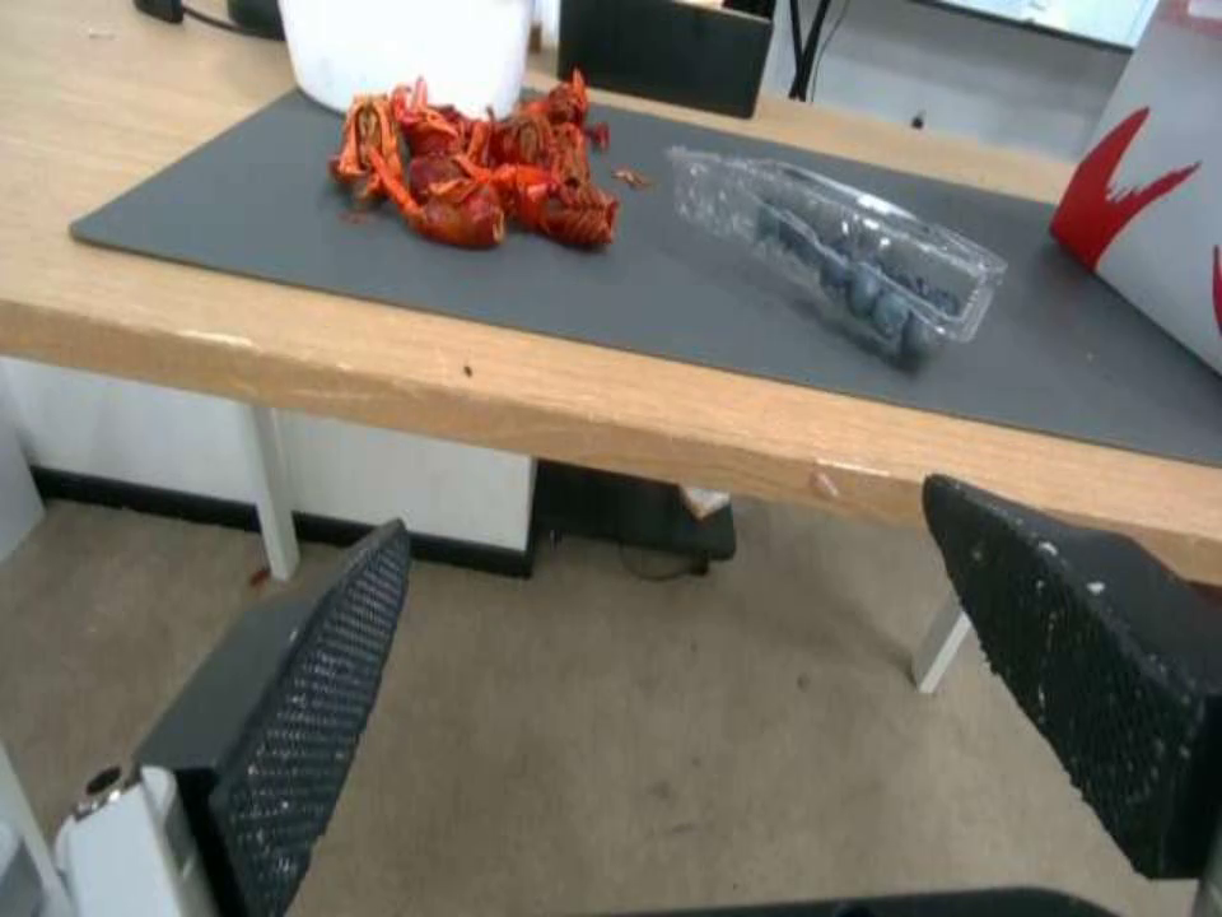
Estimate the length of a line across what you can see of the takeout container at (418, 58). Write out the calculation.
Physical span ≈ 18.4 cm
Edges: (290, 58), (525, 58)
Apparent span = 525 − 290 = 235 px
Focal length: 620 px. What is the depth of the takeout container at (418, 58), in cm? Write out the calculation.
Depth = focal length × physical span / apparent span = 620 × 18.4 / 235 = 48.5 cm
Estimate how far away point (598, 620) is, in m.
1.21
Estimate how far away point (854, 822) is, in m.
1.03
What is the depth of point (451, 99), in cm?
48.3
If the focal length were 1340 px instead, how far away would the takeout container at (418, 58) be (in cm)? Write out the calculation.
Depth = focal length × physical span / apparent span = 1340 × 18.4 / 235 = 104.9 cm
